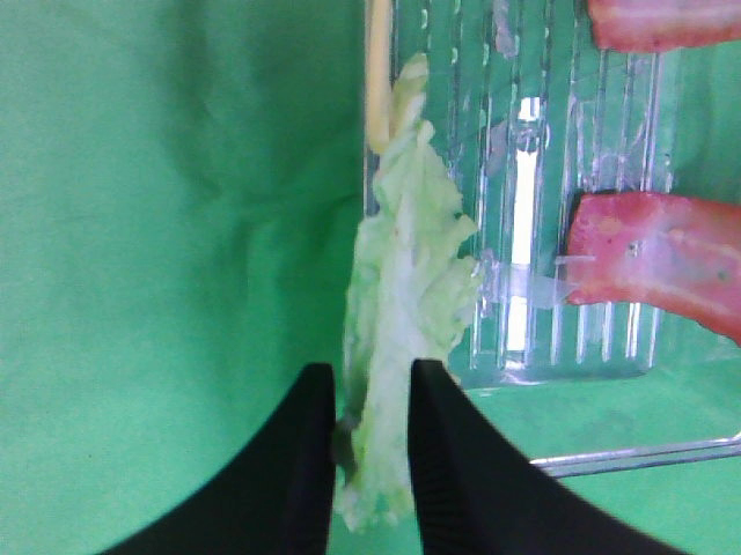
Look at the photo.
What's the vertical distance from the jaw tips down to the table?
The tips are 8.2 centimetres up.
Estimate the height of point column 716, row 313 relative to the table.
It's 3.0 centimetres up.
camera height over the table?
The camera is at 19.3 centimetres.
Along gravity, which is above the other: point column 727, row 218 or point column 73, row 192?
Point column 727, row 218 is higher.
